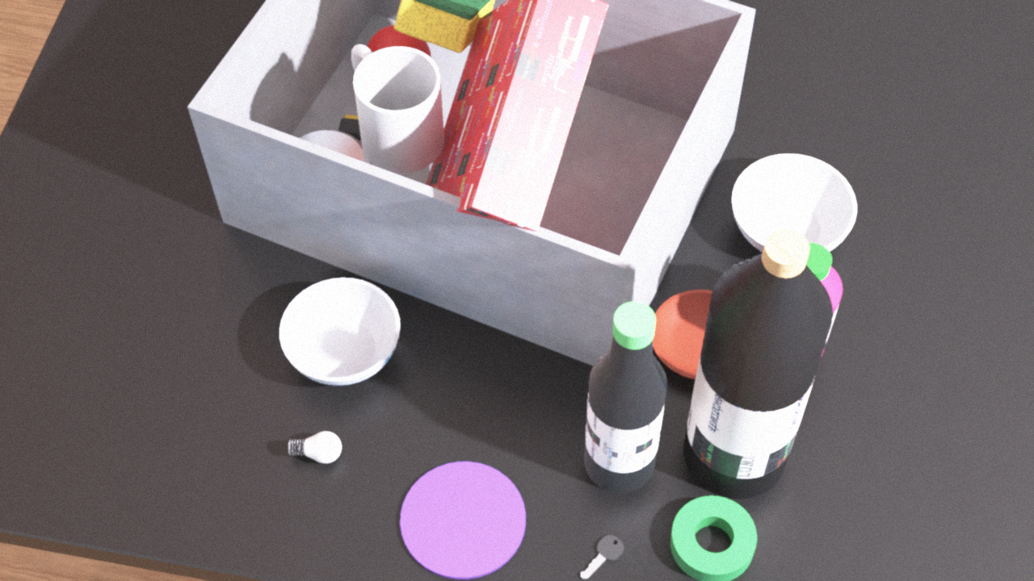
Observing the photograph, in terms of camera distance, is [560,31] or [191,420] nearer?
[560,31]

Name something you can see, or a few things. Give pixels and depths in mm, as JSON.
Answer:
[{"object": "box", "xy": [516, 107], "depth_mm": 1179}, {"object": "bulb", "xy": [317, 447], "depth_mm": 1244}]

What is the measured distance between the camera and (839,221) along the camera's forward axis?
1.367 metres

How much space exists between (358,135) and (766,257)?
555mm

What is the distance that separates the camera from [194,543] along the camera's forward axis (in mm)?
1225

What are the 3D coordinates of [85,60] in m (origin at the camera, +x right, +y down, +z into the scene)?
(-0.439, -0.234, 1.509)

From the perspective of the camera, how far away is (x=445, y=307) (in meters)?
1.344

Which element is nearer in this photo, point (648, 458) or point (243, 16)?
point (648, 458)

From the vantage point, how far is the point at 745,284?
103.5 cm

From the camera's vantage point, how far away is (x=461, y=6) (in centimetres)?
131.4

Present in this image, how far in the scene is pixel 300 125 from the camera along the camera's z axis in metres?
1.457

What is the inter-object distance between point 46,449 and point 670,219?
57.1 centimetres

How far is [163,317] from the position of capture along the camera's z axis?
1.343m

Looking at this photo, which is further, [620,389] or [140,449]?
[140,449]

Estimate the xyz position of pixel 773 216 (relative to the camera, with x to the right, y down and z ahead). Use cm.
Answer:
(24.0, -6.9, 139.1)

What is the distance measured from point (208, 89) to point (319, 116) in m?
0.209

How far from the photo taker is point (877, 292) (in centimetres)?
134.9

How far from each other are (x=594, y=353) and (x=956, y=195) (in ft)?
1.296
